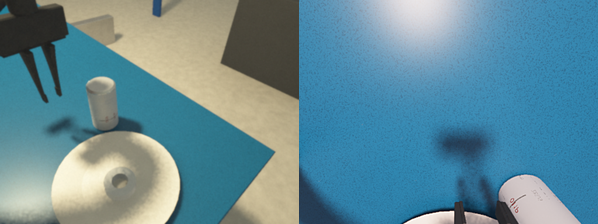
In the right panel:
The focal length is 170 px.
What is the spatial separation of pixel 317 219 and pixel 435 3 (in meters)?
0.347

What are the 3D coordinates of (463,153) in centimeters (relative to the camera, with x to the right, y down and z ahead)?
(1.9, 5.6, 22.1)

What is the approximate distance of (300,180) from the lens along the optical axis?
8.60 inches

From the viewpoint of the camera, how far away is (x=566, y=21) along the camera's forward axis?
0.191m

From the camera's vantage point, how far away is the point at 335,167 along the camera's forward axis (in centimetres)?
21.6

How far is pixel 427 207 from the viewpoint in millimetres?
241

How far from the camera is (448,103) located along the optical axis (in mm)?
204

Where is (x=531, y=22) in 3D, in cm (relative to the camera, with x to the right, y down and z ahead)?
(8.2, -8.9, 18.9)

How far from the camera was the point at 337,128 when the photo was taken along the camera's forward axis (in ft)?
0.668

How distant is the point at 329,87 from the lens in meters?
0.191

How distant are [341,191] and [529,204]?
25.3 centimetres

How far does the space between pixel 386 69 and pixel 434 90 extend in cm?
5.9

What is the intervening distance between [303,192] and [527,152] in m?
0.328

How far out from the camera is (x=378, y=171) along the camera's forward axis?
0.726 ft

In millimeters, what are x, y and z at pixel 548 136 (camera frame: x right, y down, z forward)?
(125, 33, 221)

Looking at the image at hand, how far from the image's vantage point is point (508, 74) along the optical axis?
0.200 m

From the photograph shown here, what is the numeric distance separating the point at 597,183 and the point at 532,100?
163 mm
